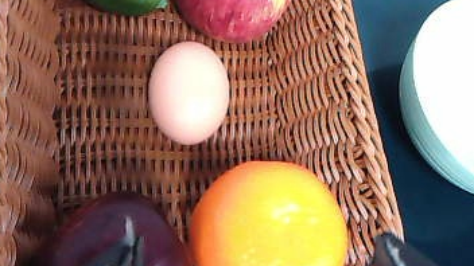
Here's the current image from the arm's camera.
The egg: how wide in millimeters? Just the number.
42
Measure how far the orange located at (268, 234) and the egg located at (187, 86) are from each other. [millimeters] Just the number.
91
